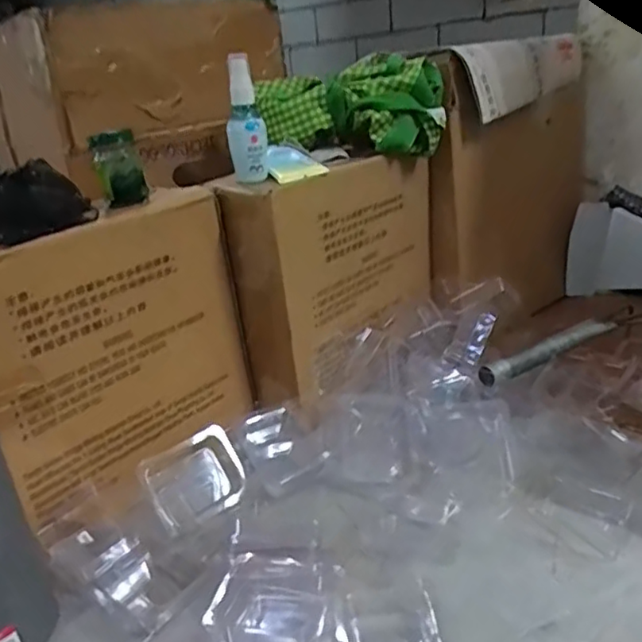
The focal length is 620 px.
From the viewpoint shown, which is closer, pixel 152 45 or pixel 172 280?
pixel 172 280

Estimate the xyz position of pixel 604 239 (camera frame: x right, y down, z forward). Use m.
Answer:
(0.440, -0.126, 0.961)

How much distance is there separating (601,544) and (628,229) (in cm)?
60.6

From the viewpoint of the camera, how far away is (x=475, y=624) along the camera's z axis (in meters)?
0.441

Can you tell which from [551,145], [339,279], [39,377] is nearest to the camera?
[39,377]

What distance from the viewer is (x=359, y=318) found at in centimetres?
72.8

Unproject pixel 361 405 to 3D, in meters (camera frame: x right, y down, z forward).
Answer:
(0.041, 0.085, 0.621)

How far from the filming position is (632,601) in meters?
0.444

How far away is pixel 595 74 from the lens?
3.094 feet

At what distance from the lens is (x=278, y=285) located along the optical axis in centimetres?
64.0

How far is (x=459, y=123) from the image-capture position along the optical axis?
75.1 cm

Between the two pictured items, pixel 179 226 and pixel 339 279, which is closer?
pixel 179 226

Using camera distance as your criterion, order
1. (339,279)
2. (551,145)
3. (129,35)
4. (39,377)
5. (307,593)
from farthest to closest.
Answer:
(551,145) → (129,35) → (339,279) → (39,377) → (307,593)

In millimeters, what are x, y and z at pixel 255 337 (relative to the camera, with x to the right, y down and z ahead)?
(-72, 18, 685)

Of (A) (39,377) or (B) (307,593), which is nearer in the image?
(B) (307,593)

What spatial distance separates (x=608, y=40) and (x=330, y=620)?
88.7cm

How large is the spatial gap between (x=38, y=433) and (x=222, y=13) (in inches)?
21.66

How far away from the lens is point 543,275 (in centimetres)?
96.7

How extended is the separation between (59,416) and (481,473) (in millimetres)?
386

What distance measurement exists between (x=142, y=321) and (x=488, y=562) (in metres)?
0.367

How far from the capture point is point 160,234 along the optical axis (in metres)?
0.581

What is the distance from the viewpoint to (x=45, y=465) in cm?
53.2

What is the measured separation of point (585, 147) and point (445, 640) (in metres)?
0.803
